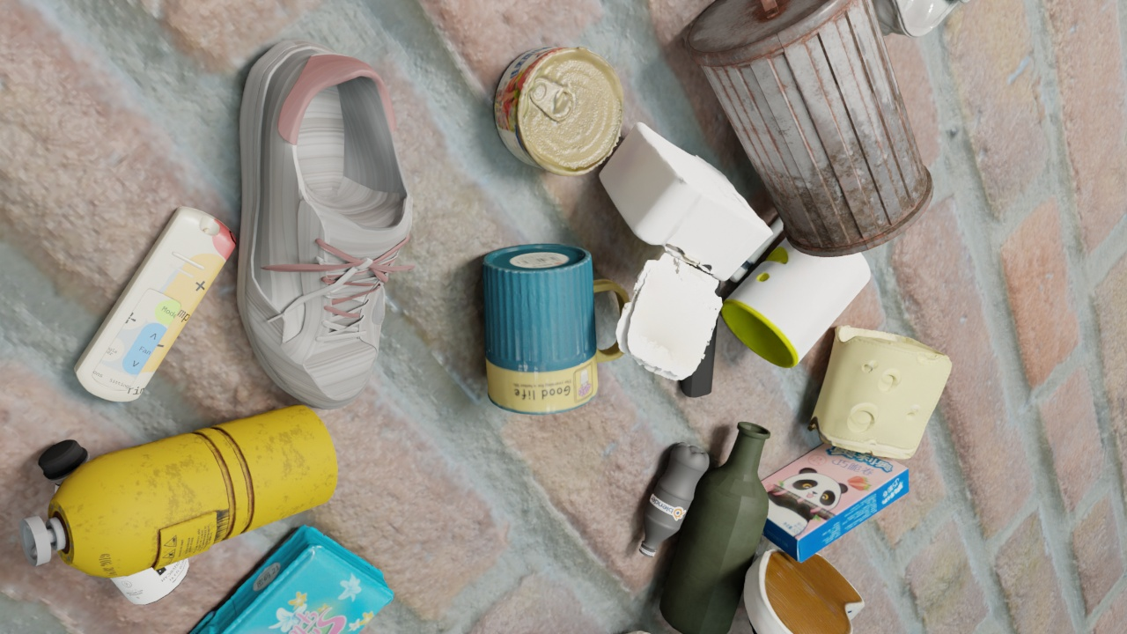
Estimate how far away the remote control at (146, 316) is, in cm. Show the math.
Edges: (213, 216), (97, 396)
Actual size parallel to the image plane ≈ 12.9 cm
Size in pixels = sqrt((213 - 97)^2 + (396 - 216)^2) = 214 px
Focal length ≈ 810 px
Distance = focal length * actual size / size in pixels = 810 * 12.9 / 214 = 48.8 cm
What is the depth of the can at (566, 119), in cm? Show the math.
Edges: (493, 109), (623, 109)
Actual size parallel to the image plane ≈ 9.1 cm
Size in pixels = 623 - 493 = 130 px
Distance = focal length * actual size / size in pixels = 810 * 9.1 / 130 = 56.7 cm
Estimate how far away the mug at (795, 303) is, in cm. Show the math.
Edges: (860, 253), (766, 360)
Actual size parallel to the image plane ≈ 12.6 cm
Size in pixels = sqrt((860 - 766)^2 + (360 - 253)^2) = 142 px
Distance = focal length * actual size / size in pixels = 810 * 12.6 / 142 = 71.9 cm
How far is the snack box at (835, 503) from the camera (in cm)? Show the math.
Edges: (772, 543), (896, 461)
Actual size parallel to the image plane ≈ 15.0 cm
Size in pixels = sqrt((896 - 772)^2 + (543 - 461)^2) = 149 px
Distance = focal length * actual size / size in pixels = 810 * 15.0 / 149 = 81.5 cm
